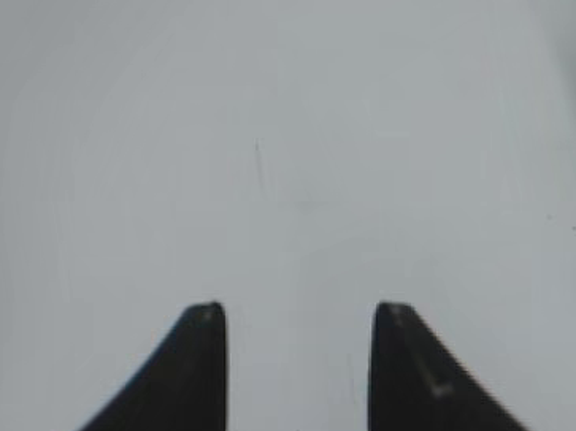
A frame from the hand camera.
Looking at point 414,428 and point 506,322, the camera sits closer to point 414,428.
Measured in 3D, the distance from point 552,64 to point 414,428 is 46.8 centimeters.
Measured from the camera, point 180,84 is 51.3 centimeters away.
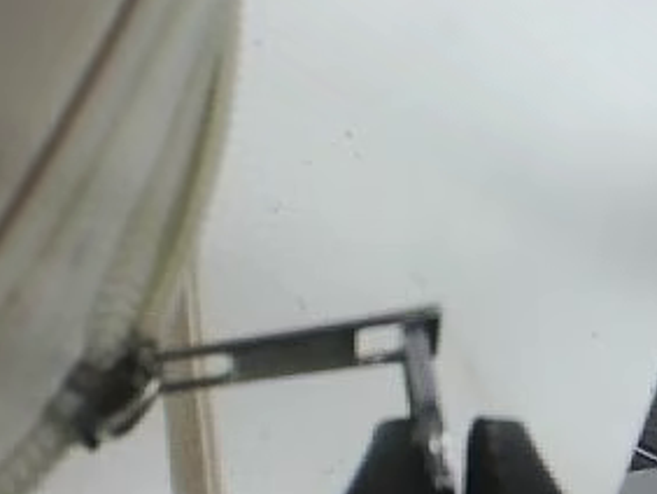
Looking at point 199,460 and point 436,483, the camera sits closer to point 436,483.
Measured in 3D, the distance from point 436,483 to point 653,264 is 18.6 centimeters.
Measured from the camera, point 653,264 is 27.4 centimeters away.
